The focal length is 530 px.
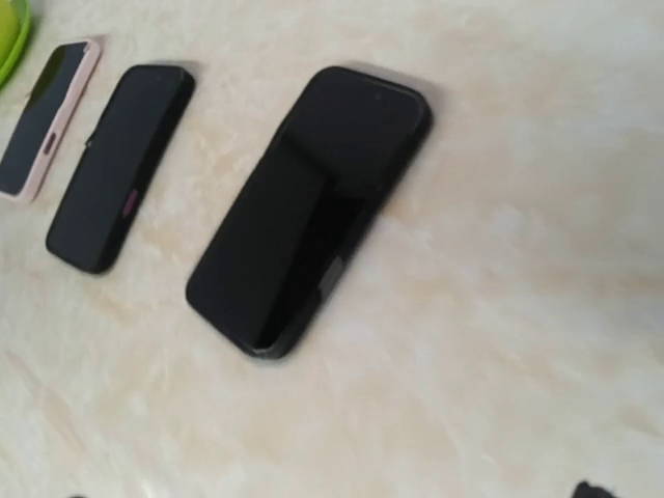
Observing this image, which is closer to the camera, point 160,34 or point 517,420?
point 517,420

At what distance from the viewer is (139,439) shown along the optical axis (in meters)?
0.278

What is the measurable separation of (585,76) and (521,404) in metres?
0.150

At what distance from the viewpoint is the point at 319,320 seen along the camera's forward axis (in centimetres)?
25.1

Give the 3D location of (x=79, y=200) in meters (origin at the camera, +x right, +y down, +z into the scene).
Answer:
(-0.172, -0.034, 0.348)

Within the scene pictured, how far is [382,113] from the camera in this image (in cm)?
25.3

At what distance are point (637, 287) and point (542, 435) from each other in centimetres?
6.9

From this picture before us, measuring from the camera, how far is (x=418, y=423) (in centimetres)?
21.6

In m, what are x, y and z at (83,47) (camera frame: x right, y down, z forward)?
(-0.207, -0.171, 0.409)

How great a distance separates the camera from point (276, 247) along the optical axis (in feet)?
0.856

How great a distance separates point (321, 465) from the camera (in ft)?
0.750

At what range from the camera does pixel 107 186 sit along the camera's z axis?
33.6 cm

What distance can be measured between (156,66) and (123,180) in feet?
0.286

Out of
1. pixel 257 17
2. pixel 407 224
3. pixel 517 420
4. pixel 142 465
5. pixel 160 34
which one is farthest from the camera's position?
pixel 160 34

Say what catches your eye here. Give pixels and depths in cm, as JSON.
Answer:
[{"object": "phone", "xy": [311, 202], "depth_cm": 25.8}]

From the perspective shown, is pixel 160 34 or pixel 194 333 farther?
pixel 160 34

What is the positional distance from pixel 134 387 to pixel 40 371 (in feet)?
0.315

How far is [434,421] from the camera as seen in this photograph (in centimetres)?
21.3
